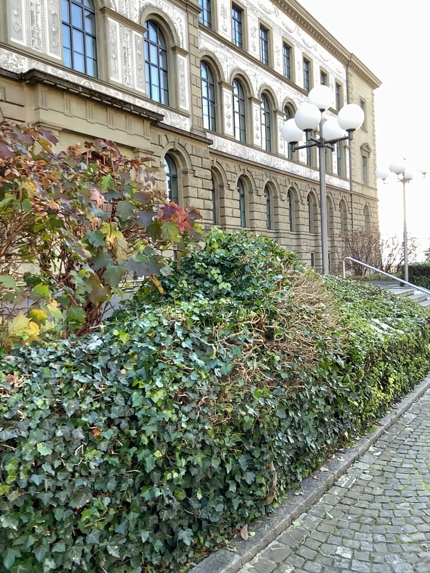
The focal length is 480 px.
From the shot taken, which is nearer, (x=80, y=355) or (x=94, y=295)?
(x=80, y=355)

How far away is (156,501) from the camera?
2.41 meters

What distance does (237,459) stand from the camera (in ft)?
9.63

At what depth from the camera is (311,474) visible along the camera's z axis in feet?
12.2

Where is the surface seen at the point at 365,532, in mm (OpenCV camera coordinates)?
(949, 1587, 2990)

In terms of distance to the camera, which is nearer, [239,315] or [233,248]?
[239,315]

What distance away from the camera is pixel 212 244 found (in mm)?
4074

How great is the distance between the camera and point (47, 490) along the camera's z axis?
1897 millimetres

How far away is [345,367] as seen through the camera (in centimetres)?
456

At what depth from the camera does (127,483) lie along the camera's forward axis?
2252 millimetres

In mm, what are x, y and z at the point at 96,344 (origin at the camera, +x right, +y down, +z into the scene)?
(-620, 340, 2506)

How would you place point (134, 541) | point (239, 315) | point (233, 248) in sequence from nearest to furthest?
1. point (134, 541)
2. point (239, 315)
3. point (233, 248)

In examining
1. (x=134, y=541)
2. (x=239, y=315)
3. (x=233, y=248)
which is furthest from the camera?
(x=233, y=248)

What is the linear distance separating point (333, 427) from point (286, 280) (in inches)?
52.7

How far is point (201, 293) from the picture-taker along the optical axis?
3.42m

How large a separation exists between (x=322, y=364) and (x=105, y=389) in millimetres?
2169

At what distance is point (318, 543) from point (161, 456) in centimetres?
123

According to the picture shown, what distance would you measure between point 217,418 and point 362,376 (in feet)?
8.25

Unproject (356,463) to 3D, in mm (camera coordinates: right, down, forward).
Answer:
(1186, 1530, 3975)

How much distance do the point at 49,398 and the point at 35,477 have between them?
0.32m

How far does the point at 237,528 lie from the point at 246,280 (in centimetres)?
176

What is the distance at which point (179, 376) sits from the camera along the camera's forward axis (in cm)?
262

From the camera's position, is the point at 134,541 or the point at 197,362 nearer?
the point at 134,541
